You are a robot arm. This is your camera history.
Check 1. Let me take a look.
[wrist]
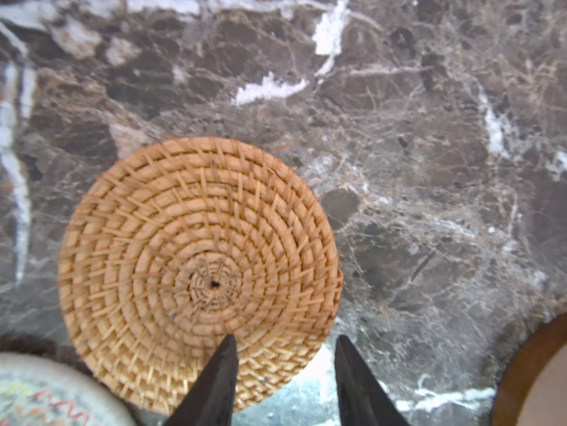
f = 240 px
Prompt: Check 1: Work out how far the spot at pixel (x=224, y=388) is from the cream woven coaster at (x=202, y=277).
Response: About 0.036 m, straight-line.

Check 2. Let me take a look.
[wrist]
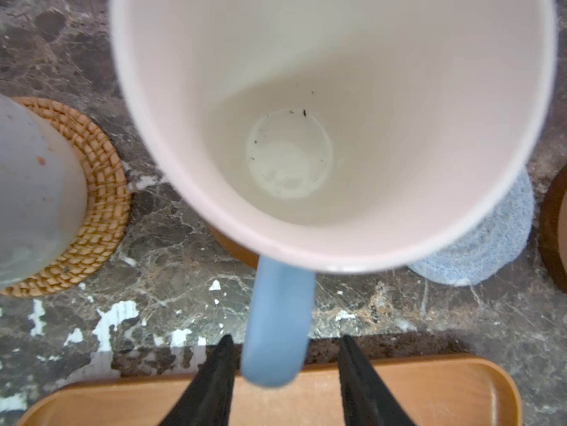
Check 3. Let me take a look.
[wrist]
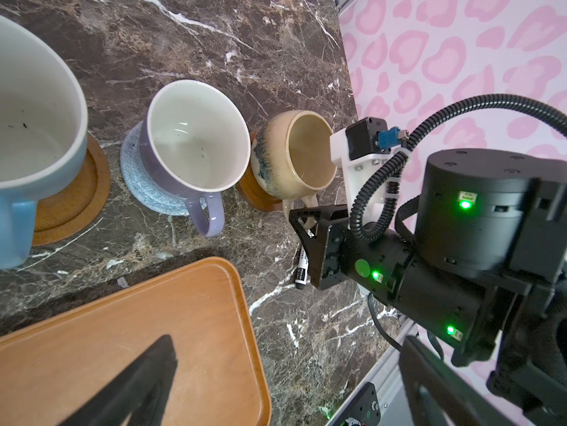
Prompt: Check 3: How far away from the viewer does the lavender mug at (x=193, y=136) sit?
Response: It's about 0.272 m away.

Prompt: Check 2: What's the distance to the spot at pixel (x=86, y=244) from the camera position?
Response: I'd say 0.138 m.

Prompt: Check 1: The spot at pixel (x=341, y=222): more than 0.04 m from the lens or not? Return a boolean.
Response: True

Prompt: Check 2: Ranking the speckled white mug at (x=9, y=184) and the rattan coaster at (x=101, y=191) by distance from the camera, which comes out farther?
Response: It's the rattan coaster.

